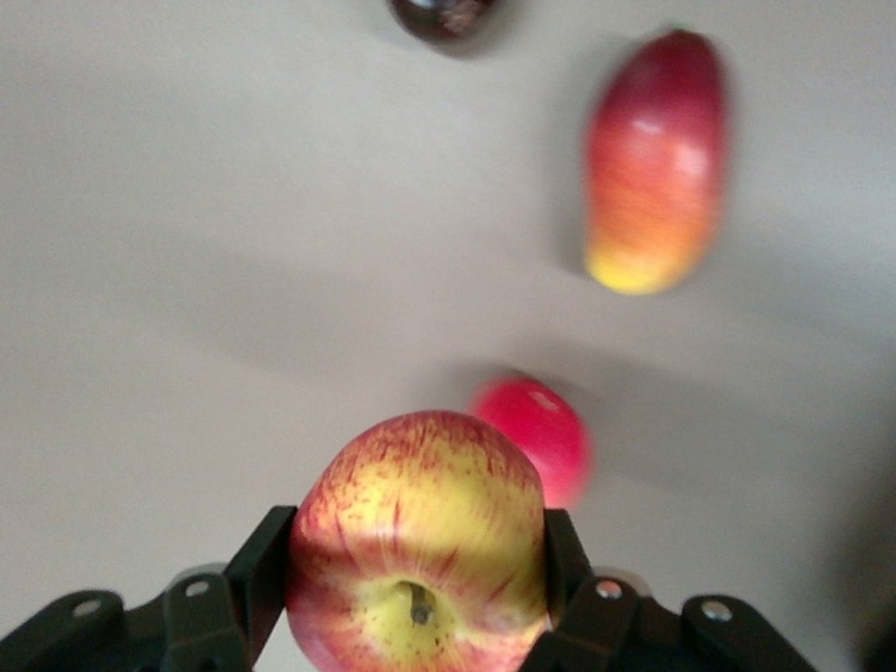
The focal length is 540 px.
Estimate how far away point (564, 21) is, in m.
0.280
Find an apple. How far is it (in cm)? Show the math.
Position in the image: (415, 574)
Endpoints: (290, 541), (543, 541)
Size in pixels = 543 - 290 = 253 px
Physical size ≈ 6.6 cm
Depth = focal length · physical size / size in pixels = 540 · 6.6 / 253 = 14.1 cm
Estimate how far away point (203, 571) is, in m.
0.118
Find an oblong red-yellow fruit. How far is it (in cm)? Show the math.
Position in the image: (658, 129)
Endpoints: (649, 293), (661, 35)
Size in pixels = √((661 - 649)² + (293 - 35)²) = 258 px
Physical size ≈ 11.7 cm
Depth = focal length · physical size / size in pixels = 540 · 11.7 / 258 = 24.5 cm
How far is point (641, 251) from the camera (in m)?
0.259
